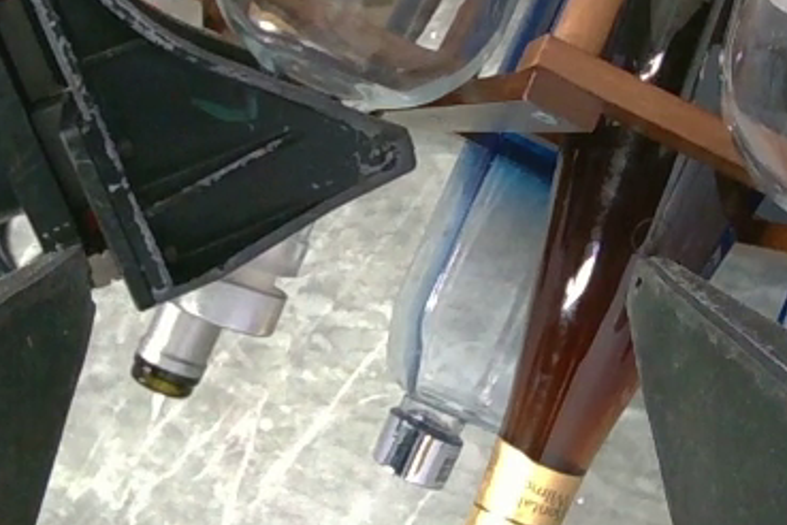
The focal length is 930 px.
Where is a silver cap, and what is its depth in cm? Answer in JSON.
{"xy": [423, 442], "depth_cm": 38.2}
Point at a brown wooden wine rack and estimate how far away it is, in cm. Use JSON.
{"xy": [566, 90], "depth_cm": 22.6}
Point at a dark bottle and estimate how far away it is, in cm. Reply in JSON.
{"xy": [579, 372], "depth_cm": 28.6}
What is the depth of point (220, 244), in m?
0.239
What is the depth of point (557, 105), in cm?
22.7
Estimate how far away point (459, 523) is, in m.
0.449
